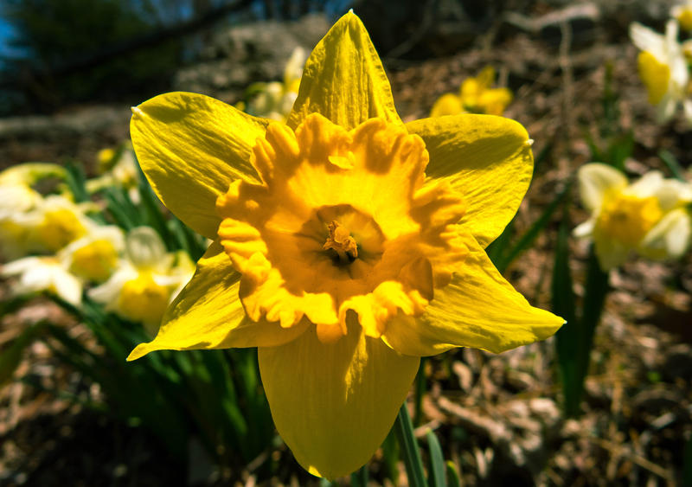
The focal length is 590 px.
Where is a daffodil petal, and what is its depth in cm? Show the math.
Position in the image: (471, 316)
Opposite edges: (387, 328), (563, 319)
Size in pixels = sqrt((563 - 387)^2 + (328 - 319)^2) = 176 px
Real size: about 3.6 cm
Distance = focal length * real size / size in pixels = 590 * 3.6 / 176 = 12.1 cm
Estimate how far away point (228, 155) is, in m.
0.127
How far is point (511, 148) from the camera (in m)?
0.124
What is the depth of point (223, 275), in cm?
12.6
